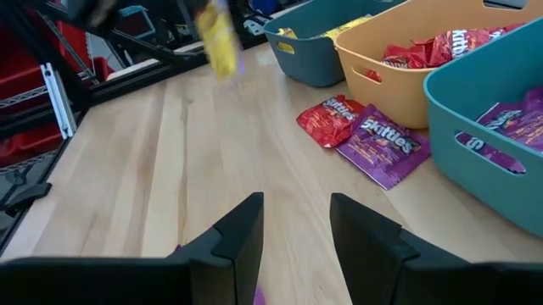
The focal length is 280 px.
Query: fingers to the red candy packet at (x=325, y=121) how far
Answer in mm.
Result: Straight-line range from the fingertips to the red candy packet at (x=325, y=121): 232 mm.
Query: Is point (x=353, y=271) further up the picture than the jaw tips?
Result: No.
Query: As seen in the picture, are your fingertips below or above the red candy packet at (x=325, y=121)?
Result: In the picture, the fingertips are below the red candy packet at (x=325, y=121).
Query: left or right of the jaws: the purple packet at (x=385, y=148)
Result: The lateral correction needed for the purple packet at (x=385, y=148) is to the right.
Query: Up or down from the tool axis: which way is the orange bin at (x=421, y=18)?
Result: In the gripper frame, pointing straight at the orange bin at (x=421, y=18) requires the gripper to move up.
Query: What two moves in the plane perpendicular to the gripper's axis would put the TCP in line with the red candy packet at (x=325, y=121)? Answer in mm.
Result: The alignment correction needed for the red candy packet at (x=325, y=121) in the end effector's frame is 50 mm right and 23 mm down.
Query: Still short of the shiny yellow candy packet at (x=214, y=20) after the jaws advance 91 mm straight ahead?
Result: yes
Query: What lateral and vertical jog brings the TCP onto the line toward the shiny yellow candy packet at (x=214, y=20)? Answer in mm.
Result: To center the shiny yellow candy packet at (x=214, y=20) on the tool axis, the gripper moves 66 mm left and 82 mm up.
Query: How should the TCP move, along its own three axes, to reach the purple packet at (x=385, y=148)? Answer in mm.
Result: The TCP reaches the purple packet at (x=385, y=148) after a tool-frame translation of 98 mm right, 33 mm down and 157 mm forward.
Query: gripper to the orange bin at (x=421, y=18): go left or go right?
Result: The lateral correction needed for the orange bin at (x=421, y=18) is to the right.
